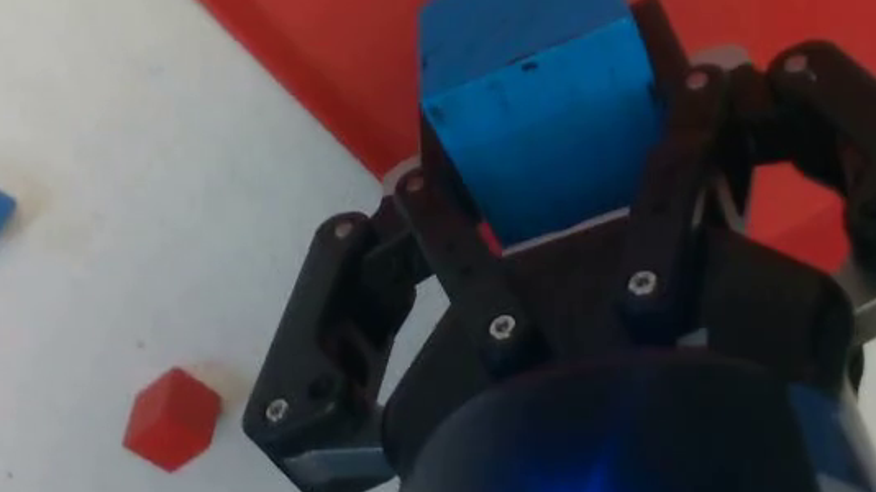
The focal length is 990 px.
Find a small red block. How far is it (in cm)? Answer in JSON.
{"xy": [174, 414], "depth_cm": 43.7}
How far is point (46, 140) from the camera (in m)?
0.39
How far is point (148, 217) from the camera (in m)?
0.41
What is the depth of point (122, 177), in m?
0.40
